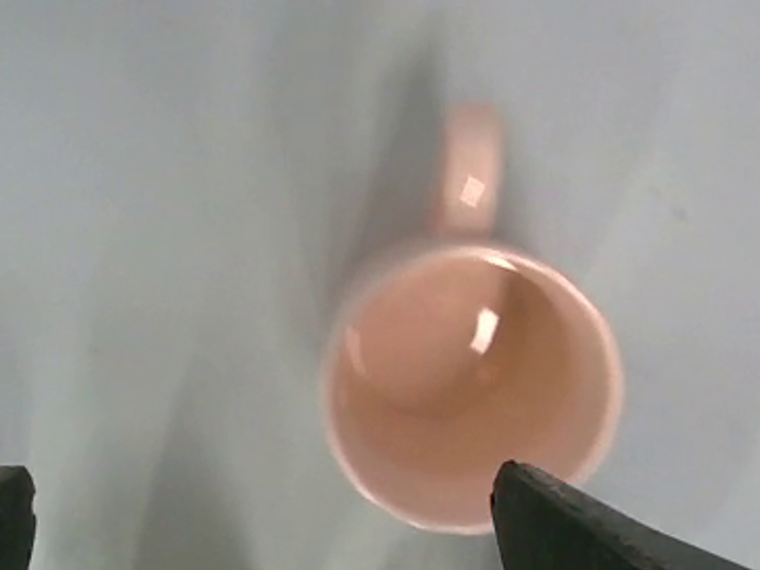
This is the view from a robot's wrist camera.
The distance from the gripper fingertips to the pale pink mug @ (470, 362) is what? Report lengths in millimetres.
193
